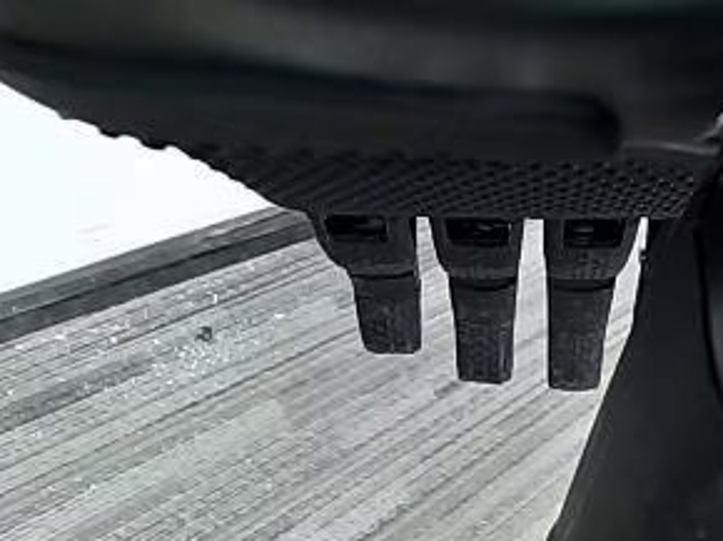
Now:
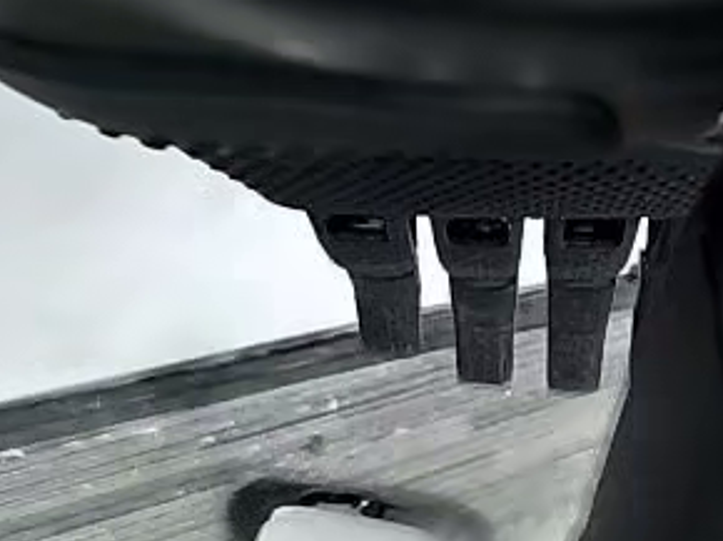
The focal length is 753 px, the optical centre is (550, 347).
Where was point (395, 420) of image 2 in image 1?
[271, 303]
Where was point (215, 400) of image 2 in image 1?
[112, 303]
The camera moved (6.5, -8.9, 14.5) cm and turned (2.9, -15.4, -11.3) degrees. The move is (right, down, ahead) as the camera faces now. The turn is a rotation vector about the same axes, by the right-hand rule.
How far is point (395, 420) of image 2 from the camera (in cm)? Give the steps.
In image 1: (271, 303)
Lens distortion: small
Without the rotation = (271, 303) rotated by (-2.9, 15.4, 11.3) degrees = (494, 311)
Parallax in y = 311 - 420 = -109 px
Pixels from centre = 311 - 347 = -36 px
Depth = (focal length * move down - pixels from centre * move ahead) / parallax = (753 * (-8.9) - (-36) * 14.5) / (-109) = (-6701.7 - (-522)) / (-109) = -6179.7 / (-109) = 56.7 cm
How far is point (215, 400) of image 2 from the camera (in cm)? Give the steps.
In image 1: (112, 303)
Lens distortion: small
Without the rotation = (112, 303) rotated by (-2.9, 15.4, 11.3) degrees = (362, 287)
Parallax in x = 362 - 215 = 147 px
Pixels from centre = 362 - 550 = -188 px
Depth = (focal length * move right - pixels from centre * move ahead) / parallax = (753 * 6.5 - (-188) * 14.5) / 147 = (4894.5 - (-2726)) / 147 = 7620.5 / 147 = 51.8 cm
